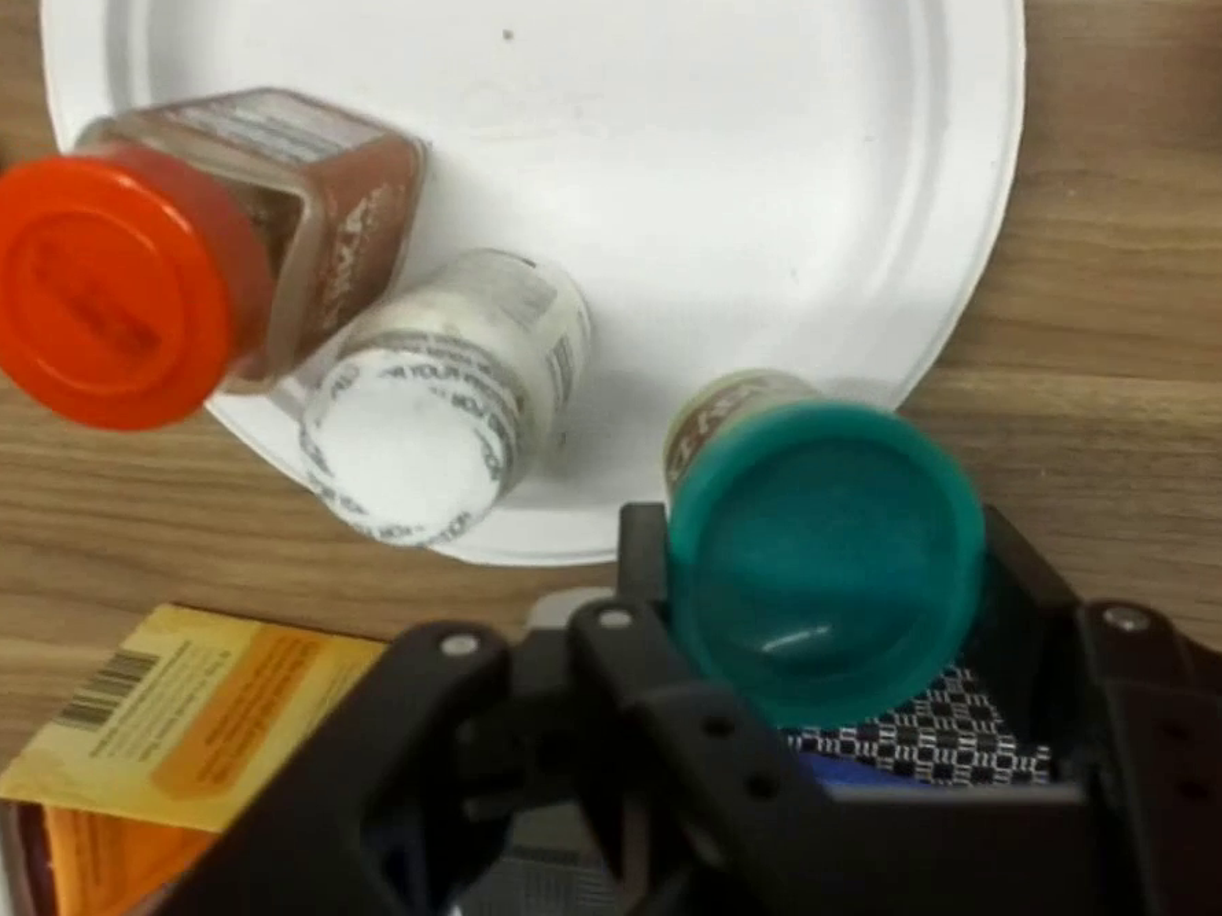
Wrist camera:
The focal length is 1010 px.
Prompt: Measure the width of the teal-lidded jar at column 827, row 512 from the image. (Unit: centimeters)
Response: 4.8

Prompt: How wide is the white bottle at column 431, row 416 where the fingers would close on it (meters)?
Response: 0.046

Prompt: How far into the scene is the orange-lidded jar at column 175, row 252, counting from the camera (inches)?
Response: 5.9

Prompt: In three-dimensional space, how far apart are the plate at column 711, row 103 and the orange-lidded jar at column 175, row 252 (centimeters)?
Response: 13.2

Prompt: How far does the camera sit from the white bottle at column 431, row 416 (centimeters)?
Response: 18.2

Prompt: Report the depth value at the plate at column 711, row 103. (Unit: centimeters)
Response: 23.6

